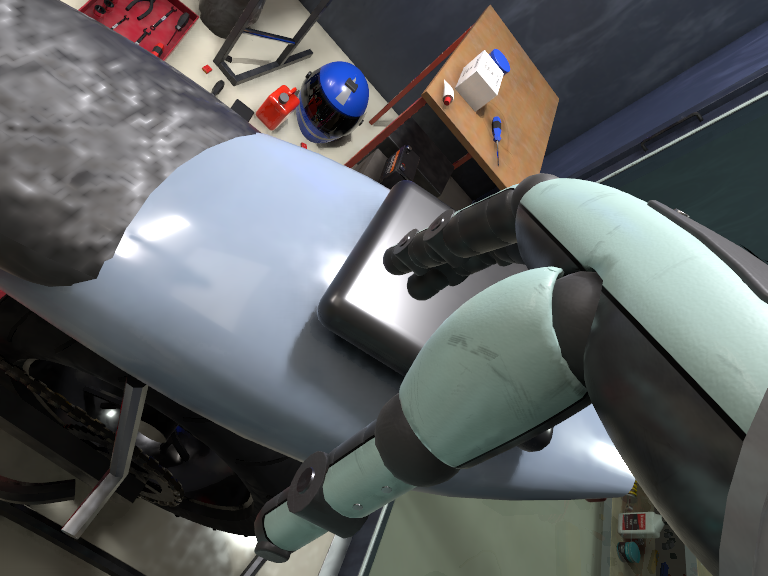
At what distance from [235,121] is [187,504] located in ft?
2.645

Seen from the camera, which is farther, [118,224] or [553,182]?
[118,224]

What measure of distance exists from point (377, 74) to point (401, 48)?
0.583ft

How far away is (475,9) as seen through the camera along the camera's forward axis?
6.705 ft

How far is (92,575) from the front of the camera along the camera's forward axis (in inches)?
41.16

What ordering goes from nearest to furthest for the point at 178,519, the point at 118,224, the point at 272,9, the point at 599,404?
1. the point at 599,404
2. the point at 118,224
3. the point at 178,519
4. the point at 272,9

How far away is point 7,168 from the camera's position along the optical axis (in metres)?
0.396

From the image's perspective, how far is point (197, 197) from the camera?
444 mm

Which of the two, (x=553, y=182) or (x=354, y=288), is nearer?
(x=553, y=182)

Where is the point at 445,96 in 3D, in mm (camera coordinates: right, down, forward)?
(162, -504, 1298)

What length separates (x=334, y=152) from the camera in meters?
2.054

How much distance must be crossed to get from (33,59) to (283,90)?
56.84 inches

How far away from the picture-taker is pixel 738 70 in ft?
5.408

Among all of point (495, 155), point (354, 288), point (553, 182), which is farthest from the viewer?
point (495, 155)

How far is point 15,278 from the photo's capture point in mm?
407

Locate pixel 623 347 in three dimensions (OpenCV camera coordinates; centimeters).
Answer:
(3.1, 0.8, 6.4)

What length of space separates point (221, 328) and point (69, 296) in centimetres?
12.9

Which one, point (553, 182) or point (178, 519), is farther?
point (178, 519)

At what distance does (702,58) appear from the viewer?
1.885 metres

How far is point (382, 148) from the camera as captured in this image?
1.867m

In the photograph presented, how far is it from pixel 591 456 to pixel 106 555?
100.1 centimetres

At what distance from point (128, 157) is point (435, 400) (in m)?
0.459

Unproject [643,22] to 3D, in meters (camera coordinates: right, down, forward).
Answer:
(0.987, -1.010, 1.874)
